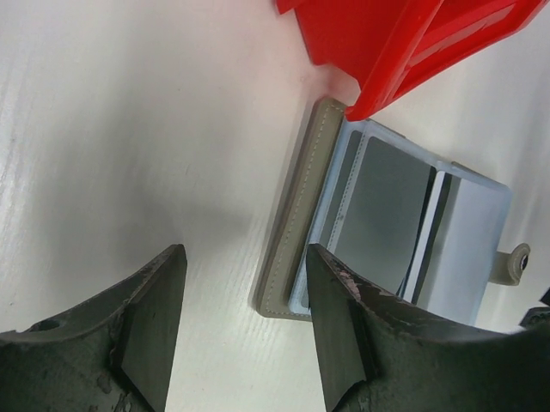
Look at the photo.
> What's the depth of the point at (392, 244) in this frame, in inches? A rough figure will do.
8
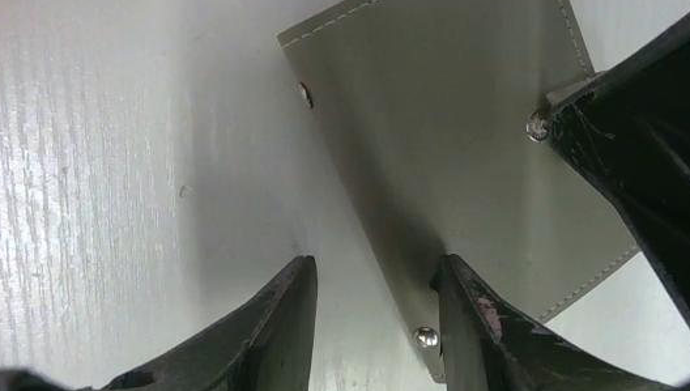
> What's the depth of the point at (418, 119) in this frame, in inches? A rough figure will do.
6
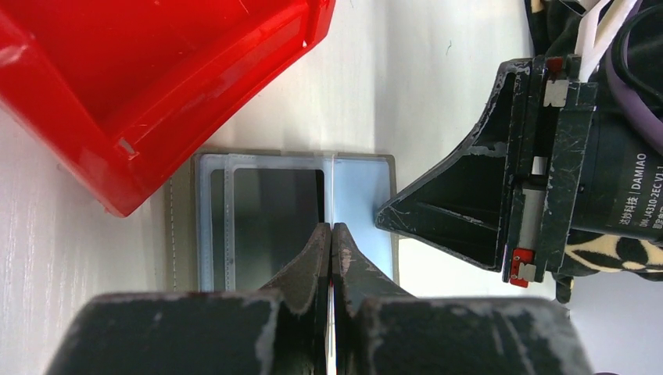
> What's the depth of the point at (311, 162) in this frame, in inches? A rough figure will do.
8
